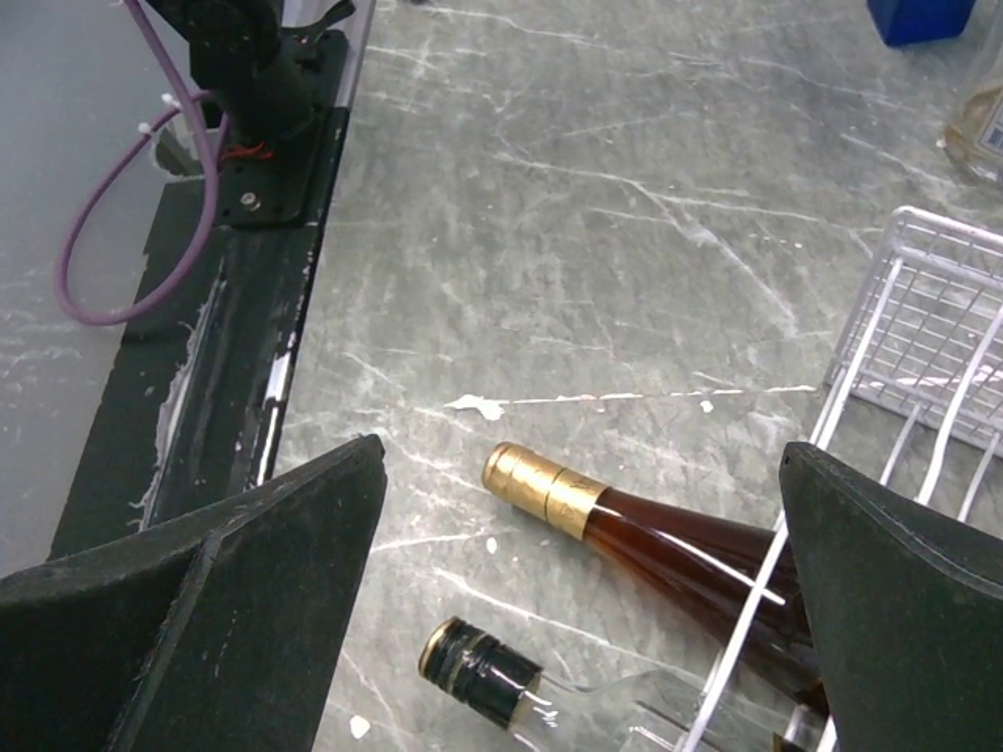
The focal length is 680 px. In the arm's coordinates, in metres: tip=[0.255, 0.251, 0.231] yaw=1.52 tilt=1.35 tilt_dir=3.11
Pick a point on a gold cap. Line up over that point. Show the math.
Gold cap: pixel (525, 478)
Spot straight below the gripper: (629, 610)
Offset right in the image: about -0.048 m
Offset up in the image: about 0.058 m
Image right, in the arm's axes = (cos(yaw), sin(yaw)) = (cos(1.52), sin(1.52)) = (0.051, 0.999)
Image up, in the arm's axes = (-sin(yaw), cos(yaw)) = (-0.999, 0.051)
Move = offset right * image right + offset up * image up = -0.048 * (0.051, 0.999) + 0.058 * (-0.999, 0.051) = (-0.060, -0.045) m
New position = tip + move = (0.255, 0.251) + (-0.060, -0.045) = (0.195, 0.206) m
Length of the move = sqrt((-0.060)^2 + (-0.045)^2) = 0.075 m
Already lined up (within 0.02 m)? 0.075 >= 0.02, so no
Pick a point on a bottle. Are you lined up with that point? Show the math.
Bottle: pixel (687, 552)
Spot straight below the gripper: (629, 610)
Offset right in the image: about 0.029 m
Offset up in the image: about 0.018 m
Image right, in the arm's axes = (cos(yaw), sin(yaw)) = (cos(1.52), sin(1.52)) = (0.051, 0.999)
Image up, in the arm's axes = (-sin(yaw), cos(yaw)) = (-0.999, 0.051)
Move = offset right * image right + offset up * image up = 0.029 * (0.051, 0.999) + 0.018 * (-0.999, 0.051) = (-0.017, 0.030) m
New position = tip + move = (0.255, 0.251) + (-0.017, 0.030) = (0.238, 0.281) m
Length of the move = sqrt((-0.017)^2 + 0.030^2) = 0.034 m
Lined up (within 0.02 m)? 0.034 >= 0.02, so no
